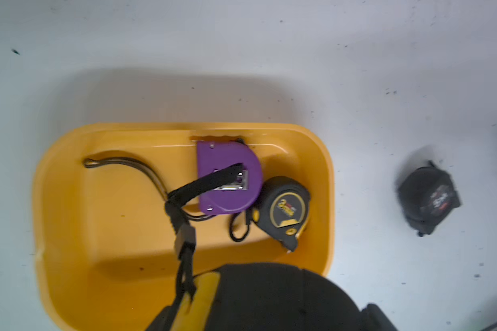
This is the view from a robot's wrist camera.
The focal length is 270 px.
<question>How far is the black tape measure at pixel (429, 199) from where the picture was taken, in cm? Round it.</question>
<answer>33</answer>
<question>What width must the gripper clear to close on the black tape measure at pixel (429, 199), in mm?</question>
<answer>75</answer>
